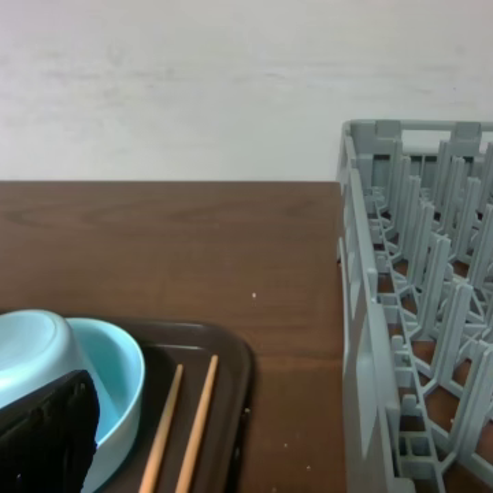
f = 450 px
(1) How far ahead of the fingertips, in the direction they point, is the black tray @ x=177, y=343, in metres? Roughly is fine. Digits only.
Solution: 0.21
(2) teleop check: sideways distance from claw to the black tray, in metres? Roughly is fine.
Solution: left 0.10
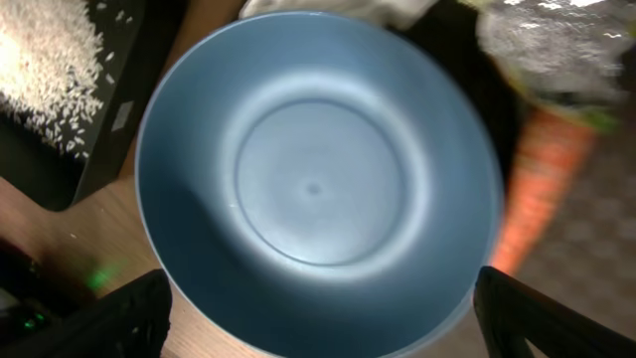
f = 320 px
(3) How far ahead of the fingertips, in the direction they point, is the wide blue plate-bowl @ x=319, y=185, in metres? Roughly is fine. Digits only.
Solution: 0.12
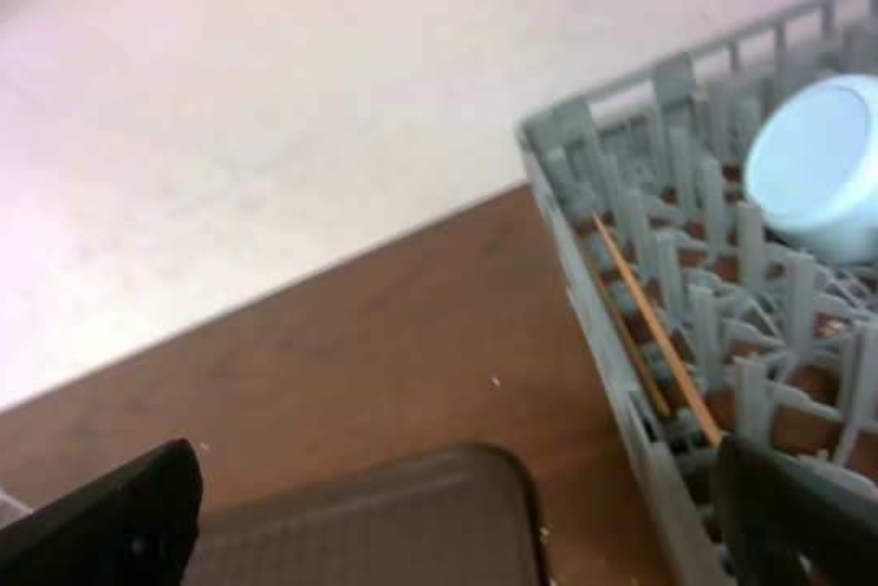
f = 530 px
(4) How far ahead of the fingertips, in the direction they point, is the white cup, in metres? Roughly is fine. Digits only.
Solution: 0.23
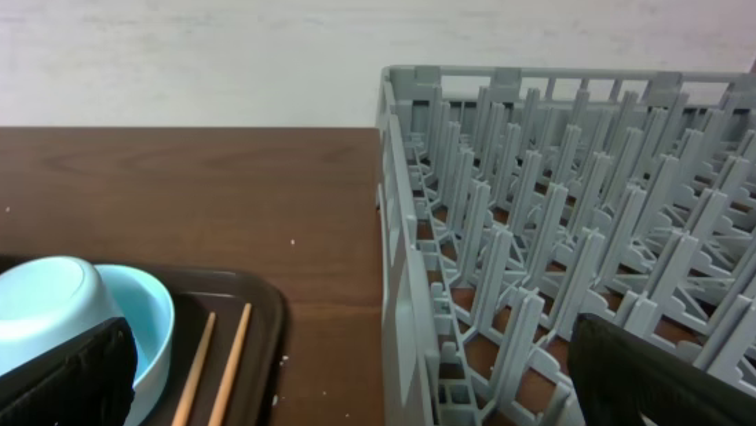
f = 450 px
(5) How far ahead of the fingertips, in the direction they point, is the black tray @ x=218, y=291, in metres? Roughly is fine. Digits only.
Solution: 0.20
